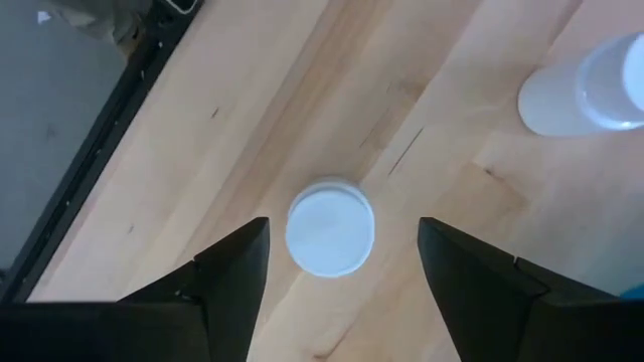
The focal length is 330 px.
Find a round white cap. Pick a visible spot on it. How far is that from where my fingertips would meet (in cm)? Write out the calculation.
Where the fingertips would meet: pixel (352, 236), depth ~ 10.9 cm
Round white cap: pixel (332, 222), depth ~ 12.8 cm
Ahead = object depth - fingertip depth = 12.8 - 10.9 = 1.9 cm
Right of the fingertips ~ -0.6 cm
Down from the fingertips ~ -0.2 cm
Straight-line distance = sqrt(ahead**2 + right**2 + down**2) = sqrt(1.9**2 + (-0.6)**2 + (-0.2)**2) = 2.0 cm
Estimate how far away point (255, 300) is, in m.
0.087
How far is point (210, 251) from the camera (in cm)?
7.8
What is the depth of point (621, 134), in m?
0.185
